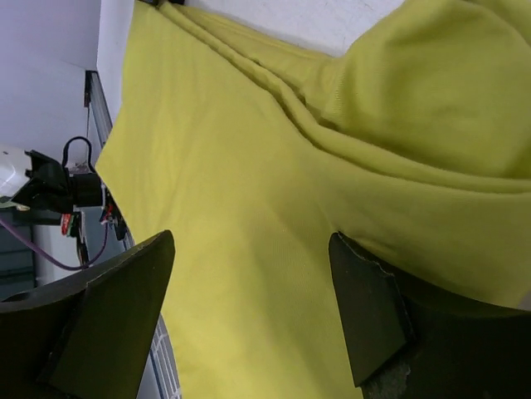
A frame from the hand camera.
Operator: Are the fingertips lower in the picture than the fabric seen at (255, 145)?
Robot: Yes.
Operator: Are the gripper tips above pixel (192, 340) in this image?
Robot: Yes.
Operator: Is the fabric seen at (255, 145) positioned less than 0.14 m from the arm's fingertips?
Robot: Yes.
